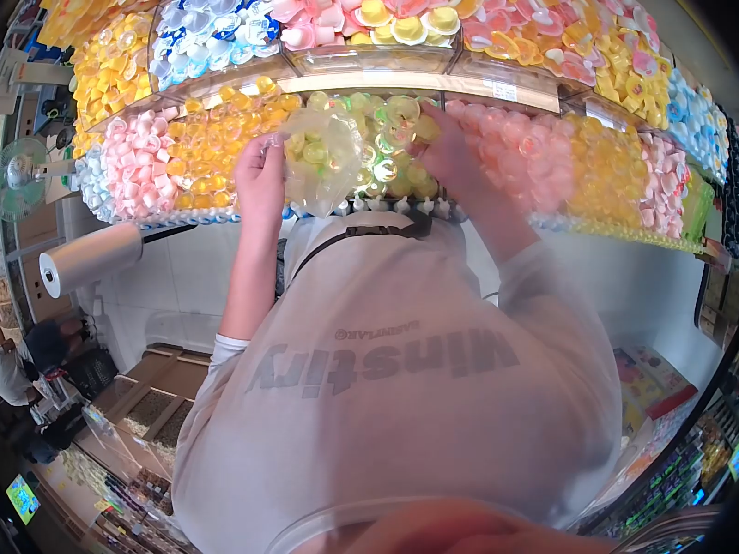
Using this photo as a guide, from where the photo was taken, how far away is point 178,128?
19.18 inches

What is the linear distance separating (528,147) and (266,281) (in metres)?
0.502

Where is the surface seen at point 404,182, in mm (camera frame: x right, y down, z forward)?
(75, -198, 571)

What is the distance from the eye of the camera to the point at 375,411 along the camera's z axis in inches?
7.70

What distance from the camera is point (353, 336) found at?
0.259 meters

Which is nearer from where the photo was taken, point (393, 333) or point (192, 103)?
point (393, 333)

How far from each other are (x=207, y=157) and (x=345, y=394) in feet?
1.846

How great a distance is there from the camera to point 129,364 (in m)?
1.665

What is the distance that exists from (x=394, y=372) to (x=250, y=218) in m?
0.240

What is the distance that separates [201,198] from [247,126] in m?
0.192

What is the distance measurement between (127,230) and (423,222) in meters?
0.671

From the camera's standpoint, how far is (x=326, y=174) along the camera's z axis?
20.99 inches

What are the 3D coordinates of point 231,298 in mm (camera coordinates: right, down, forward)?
(-188, 29, 358)

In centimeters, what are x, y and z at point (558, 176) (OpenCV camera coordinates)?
(40.0, -21.1, 47.4)

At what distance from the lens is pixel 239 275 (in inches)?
13.48

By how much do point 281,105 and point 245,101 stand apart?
0.259ft

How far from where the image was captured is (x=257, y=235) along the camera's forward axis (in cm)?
32.4

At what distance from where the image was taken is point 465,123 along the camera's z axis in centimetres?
52.5

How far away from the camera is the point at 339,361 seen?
234 mm
